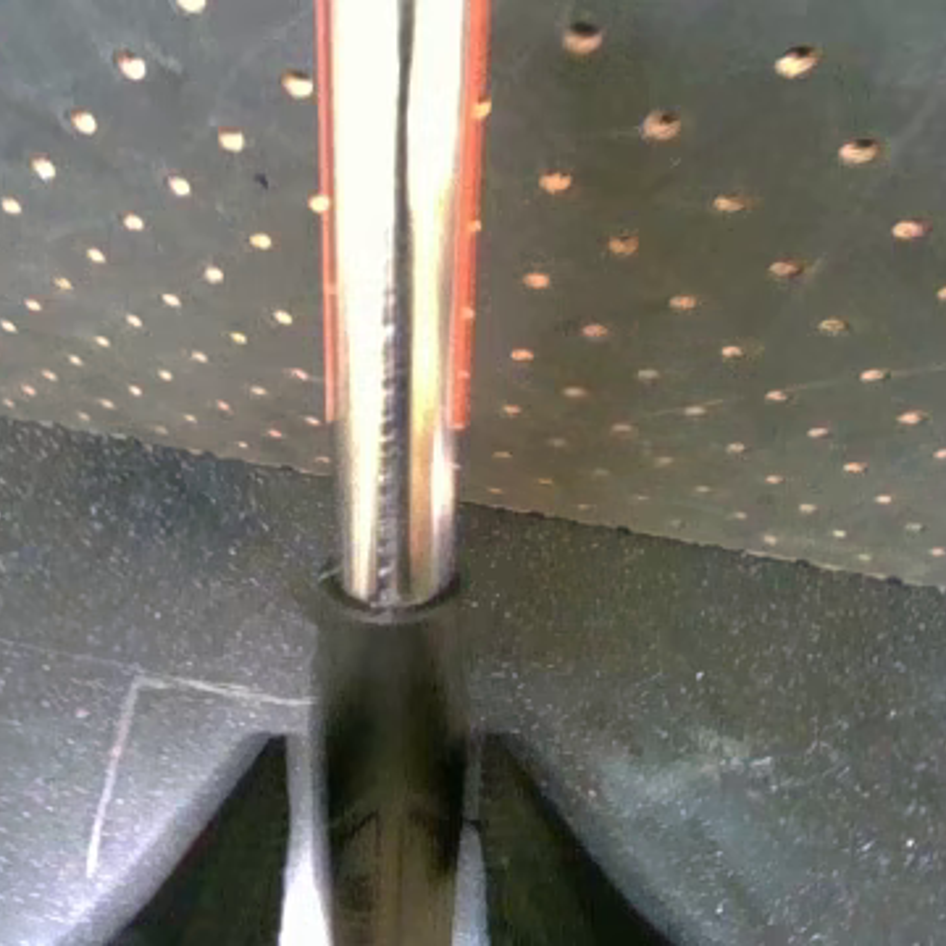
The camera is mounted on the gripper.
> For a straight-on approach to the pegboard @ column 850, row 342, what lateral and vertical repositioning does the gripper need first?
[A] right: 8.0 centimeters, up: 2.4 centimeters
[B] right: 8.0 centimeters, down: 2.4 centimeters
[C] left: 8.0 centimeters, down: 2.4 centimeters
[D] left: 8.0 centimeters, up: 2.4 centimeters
A
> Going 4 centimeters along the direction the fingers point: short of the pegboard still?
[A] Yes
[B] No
A
